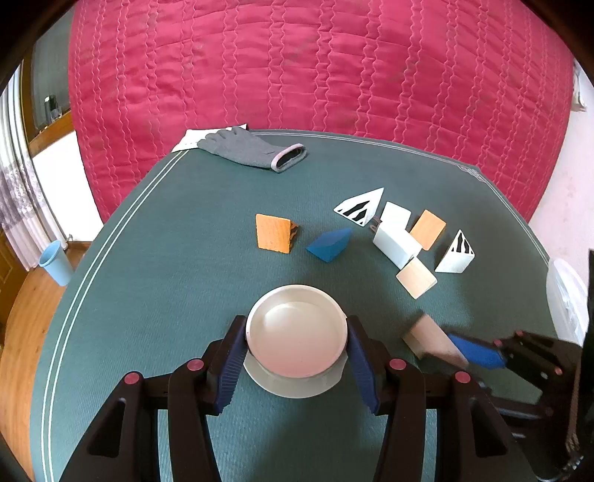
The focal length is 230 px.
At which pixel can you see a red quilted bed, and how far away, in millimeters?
(315, 66), 354 millimeters

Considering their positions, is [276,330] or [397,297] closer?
[276,330]

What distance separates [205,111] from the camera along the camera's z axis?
411mm

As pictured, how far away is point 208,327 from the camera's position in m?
0.158

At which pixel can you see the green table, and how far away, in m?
(149, 296), 0.168 m

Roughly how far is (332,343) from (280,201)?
0.648 feet

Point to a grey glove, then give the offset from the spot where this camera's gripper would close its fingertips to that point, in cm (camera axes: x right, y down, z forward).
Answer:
(253, 148), offset (-7.3, -21.5, 20.0)

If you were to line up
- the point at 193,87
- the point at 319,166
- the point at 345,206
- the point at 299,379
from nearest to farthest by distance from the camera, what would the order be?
the point at 299,379 < the point at 345,206 < the point at 319,166 < the point at 193,87

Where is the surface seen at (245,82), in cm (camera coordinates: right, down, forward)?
(-11.4, -38.6, 37.4)

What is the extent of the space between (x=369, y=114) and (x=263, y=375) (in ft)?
1.782

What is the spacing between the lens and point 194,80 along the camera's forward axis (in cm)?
35.2

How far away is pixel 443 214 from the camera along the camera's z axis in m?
0.282

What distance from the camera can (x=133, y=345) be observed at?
137 millimetres

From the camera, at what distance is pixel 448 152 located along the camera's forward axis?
1.561 ft

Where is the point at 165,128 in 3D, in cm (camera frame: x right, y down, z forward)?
(-32.7, -32.4, 42.4)

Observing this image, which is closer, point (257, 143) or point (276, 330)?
point (276, 330)

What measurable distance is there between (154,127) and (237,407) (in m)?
0.608

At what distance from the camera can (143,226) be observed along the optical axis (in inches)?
8.95

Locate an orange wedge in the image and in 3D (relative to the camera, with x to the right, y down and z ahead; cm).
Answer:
(273, 233), at (-2.1, -2.3, 19.3)

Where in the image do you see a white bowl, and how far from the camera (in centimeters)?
(297, 345), 10.8 centimeters

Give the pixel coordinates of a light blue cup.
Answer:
(56, 263)

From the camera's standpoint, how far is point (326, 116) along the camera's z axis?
439 millimetres

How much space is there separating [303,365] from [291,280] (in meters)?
0.097
